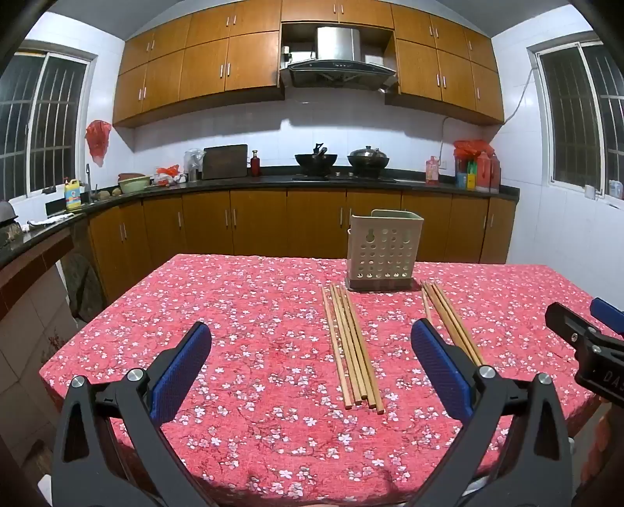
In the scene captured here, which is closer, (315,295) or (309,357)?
(309,357)

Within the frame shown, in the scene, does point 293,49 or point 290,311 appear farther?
point 293,49

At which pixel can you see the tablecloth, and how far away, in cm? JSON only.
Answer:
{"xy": [234, 311], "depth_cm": 37.3}

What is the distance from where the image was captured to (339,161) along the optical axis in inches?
77.76

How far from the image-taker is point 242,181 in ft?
5.220

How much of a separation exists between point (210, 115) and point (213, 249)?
128.7 cm

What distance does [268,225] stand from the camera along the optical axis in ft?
5.168

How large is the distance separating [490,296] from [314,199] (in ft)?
4.110

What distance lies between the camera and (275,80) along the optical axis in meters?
1.415

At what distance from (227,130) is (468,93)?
2.180m

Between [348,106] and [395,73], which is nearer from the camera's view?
[395,73]

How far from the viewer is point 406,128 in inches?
73.45

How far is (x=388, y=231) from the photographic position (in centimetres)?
40.7

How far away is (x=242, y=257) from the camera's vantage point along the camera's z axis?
1.953ft

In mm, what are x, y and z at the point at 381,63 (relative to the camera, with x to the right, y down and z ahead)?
(647, -1755, 1648)

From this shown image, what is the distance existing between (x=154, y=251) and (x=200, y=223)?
515 mm

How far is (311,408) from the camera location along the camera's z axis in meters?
0.209

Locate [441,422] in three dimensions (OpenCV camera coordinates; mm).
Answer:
(135, 175, 175)
